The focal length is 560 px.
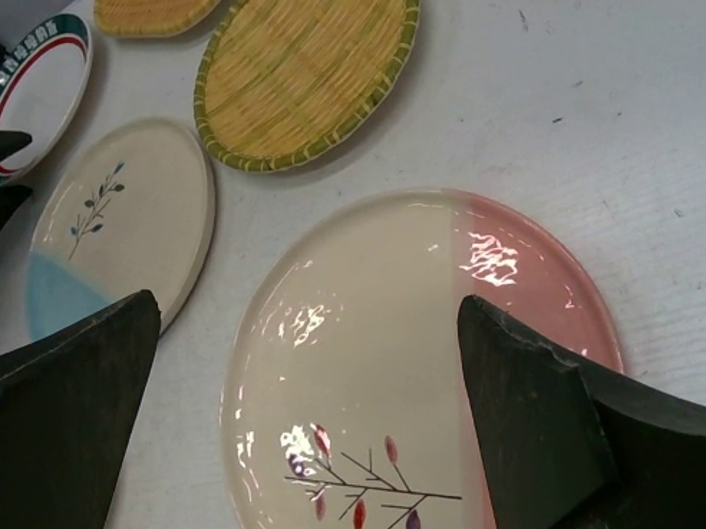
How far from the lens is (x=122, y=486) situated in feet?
1.167

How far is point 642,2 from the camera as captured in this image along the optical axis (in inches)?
10.86

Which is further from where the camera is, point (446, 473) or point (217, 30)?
point (217, 30)

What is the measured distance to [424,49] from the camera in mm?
336

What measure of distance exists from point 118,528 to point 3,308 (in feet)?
0.840

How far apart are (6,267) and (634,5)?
53.9 cm

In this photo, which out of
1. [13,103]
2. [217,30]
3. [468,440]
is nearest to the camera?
[468,440]

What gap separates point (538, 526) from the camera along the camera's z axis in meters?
0.096

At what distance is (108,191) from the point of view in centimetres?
45.1

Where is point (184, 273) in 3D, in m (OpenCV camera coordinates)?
(-0.114, 0.006, 0.374)

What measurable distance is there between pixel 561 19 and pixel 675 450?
29.0cm

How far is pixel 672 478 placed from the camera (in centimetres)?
5.9

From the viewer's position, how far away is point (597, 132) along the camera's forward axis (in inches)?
10.56

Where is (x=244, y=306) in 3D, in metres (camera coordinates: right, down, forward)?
(-0.067, 0.026, 0.348)

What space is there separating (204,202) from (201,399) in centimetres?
13.1

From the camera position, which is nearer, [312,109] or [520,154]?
[520,154]

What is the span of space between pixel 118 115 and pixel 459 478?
1.385 feet

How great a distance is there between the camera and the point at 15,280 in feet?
1.637

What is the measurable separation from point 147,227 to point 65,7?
0.426 metres

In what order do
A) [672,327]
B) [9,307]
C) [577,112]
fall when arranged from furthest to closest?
[9,307], [577,112], [672,327]

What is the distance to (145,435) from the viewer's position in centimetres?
35.9

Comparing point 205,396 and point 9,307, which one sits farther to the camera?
point 9,307

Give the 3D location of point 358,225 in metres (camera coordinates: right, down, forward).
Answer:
(0.002, -0.022, 0.313)
